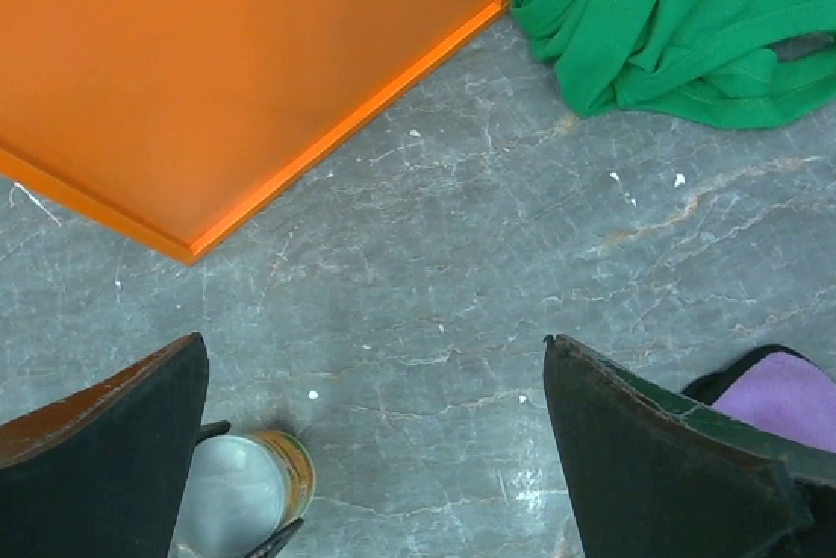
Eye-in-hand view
forward TCP travel left to the green cloth at pixel (658, 17): 30.6 centimetres
the green cloth at pixel (658, 17) lateral position vs fingertips: 18.9 centimetres right
